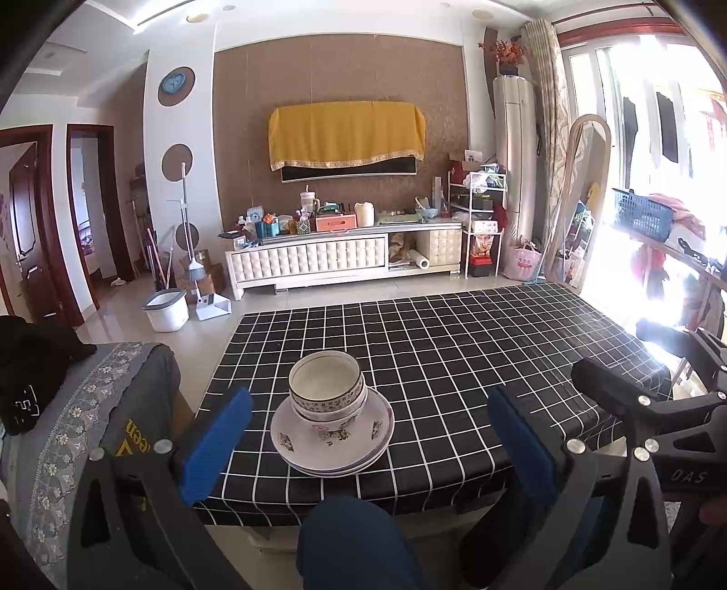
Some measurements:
* **camera distance pixel [252, 246] minus pixel [505, 459]:** 4.7 feet
* **nearer to lens (pixel [313, 405] / pixel [214, 126]):** Pixel [313, 405]
* **pixel [371, 509]–pixel [252, 246] distance:** 6.0 feet
